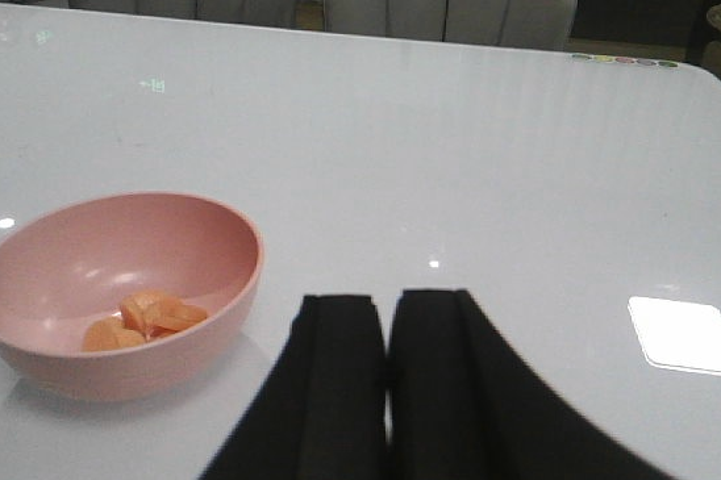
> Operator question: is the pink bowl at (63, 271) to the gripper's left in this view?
yes
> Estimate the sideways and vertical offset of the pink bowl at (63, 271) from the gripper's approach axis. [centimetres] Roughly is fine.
left by 17 cm and down by 10 cm
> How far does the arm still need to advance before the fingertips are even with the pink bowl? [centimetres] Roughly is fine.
roughly 21 cm
